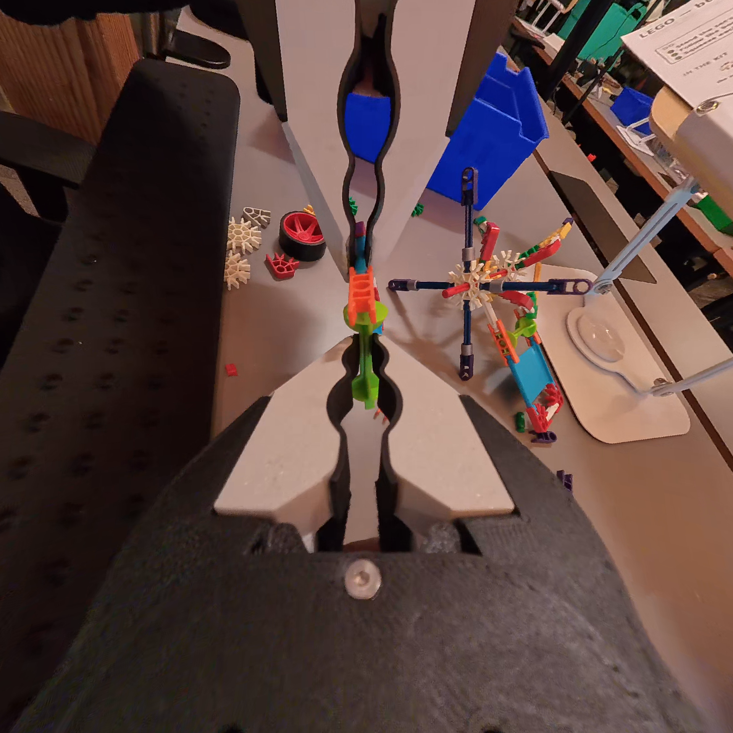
Query: What is the distance between the camera and the point at column 531, row 417?
Result: Approximately 250 mm
Query: Between the point at column 12, row 367 and the point at column 203, row 152, which is further from where the shot was taken?
Result: The point at column 203, row 152
Query: is the point at column 451, row 341 closer than 100 mm to the camera
Result: Nope
